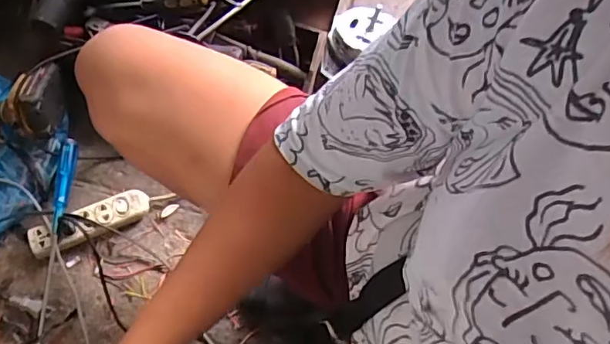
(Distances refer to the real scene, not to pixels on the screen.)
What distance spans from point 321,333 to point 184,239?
0.243 m

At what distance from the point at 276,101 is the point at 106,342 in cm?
44.5

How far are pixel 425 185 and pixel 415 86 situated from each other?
0.136m

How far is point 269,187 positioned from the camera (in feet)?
1.333

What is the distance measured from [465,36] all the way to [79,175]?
27.65 inches

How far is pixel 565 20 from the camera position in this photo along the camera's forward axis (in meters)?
0.227

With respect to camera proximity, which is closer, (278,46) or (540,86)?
(540,86)

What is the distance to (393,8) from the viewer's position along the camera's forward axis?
3.454 feet

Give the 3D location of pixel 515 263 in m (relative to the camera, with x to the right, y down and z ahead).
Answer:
(0.095, 0.042, 0.262)

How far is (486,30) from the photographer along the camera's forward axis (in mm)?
263

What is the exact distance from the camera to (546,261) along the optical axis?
256 mm

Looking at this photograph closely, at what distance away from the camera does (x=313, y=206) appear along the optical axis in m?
0.419

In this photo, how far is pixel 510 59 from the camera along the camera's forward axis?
249 mm

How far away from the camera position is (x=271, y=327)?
74.5cm

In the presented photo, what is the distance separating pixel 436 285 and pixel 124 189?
2.086 feet

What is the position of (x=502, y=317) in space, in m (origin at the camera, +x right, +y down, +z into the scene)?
(0.091, 0.067, 0.266)

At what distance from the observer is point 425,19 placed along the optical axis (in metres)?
0.299

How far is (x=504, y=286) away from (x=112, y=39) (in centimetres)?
46.3

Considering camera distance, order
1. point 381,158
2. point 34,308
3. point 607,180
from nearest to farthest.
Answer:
1. point 607,180
2. point 381,158
3. point 34,308

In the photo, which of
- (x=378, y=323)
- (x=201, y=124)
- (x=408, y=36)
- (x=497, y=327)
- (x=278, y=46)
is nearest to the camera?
(x=497, y=327)

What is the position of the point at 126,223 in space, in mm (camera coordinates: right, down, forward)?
(-270, 78, 778)

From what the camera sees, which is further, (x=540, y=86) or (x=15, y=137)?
(x=15, y=137)

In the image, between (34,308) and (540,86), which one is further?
(34,308)
